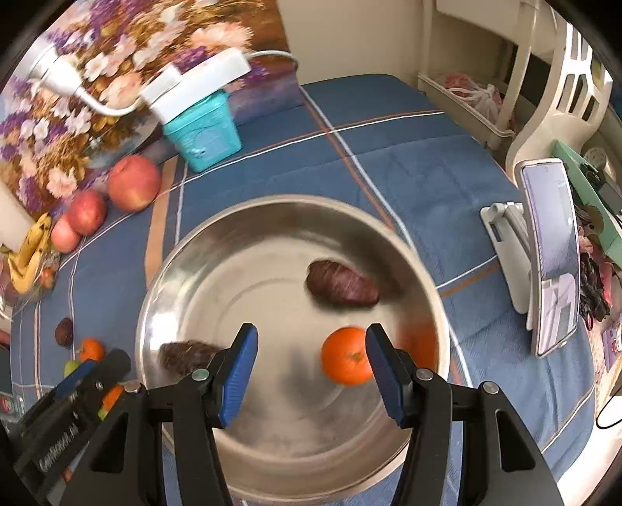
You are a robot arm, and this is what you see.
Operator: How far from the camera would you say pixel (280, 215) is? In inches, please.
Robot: 7.3 inches
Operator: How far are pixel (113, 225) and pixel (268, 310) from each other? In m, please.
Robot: 0.276 meters
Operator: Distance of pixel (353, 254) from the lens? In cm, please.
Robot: 17.8 centimeters
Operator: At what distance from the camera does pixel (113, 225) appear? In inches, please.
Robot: 9.9 inches
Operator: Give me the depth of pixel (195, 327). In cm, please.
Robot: 18.0 centimeters
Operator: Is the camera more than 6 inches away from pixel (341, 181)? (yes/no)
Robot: yes
